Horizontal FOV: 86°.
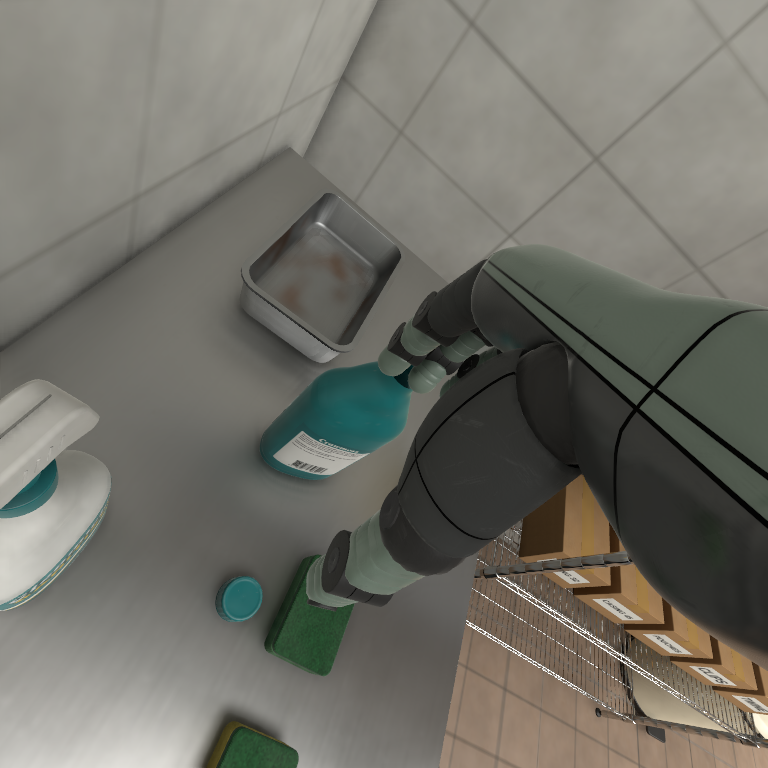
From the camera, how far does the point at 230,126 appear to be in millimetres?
505

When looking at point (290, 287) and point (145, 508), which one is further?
point (290, 287)

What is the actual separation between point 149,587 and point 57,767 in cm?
12.3

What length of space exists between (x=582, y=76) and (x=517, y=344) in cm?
77.3

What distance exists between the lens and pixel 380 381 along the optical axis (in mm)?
336

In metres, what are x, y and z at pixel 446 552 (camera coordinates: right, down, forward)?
(0.017, 0.045, 0.109)

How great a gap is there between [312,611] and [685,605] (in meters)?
0.413

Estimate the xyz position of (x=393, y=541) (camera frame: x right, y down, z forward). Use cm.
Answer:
(0.3, 4.4, 11.5)

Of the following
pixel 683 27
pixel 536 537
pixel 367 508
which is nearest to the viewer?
pixel 367 508

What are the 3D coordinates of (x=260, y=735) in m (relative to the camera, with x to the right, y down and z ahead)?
(-0.104, 0.297, 0.347)

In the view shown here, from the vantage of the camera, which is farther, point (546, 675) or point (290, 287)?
point (546, 675)

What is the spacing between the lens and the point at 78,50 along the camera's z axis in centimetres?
25.8

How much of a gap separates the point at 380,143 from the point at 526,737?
6.485ft

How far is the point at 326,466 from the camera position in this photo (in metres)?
0.450

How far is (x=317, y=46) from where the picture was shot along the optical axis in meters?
0.577

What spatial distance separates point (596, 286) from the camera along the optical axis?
3.61 inches

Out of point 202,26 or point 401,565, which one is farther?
point 202,26

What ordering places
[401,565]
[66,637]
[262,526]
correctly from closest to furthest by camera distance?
[401,565] → [66,637] → [262,526]

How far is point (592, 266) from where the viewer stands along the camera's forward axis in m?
0.104

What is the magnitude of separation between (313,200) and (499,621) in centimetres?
170.9

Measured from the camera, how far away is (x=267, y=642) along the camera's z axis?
39.5 centimetres

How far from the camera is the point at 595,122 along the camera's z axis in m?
0.687

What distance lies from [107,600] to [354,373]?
0.289 metres
